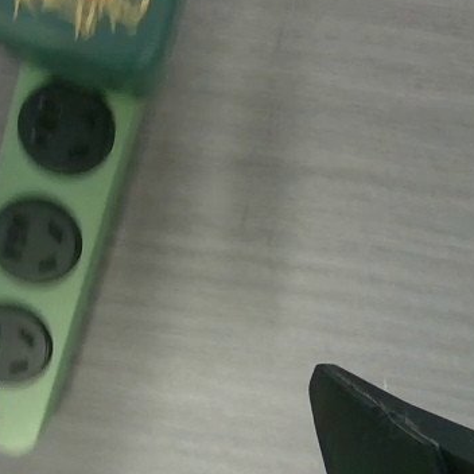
Someone who gets it wrong says the light green power strip at (50, 268) is on which side of the gripper in the camera view, left or right?
A. right B. left
A.
A rope from the camera is just long enough to reach the dark green plug at (80, 14). Would it reach the light green power strip at (50, 268) too?
A. yes B. no
B.
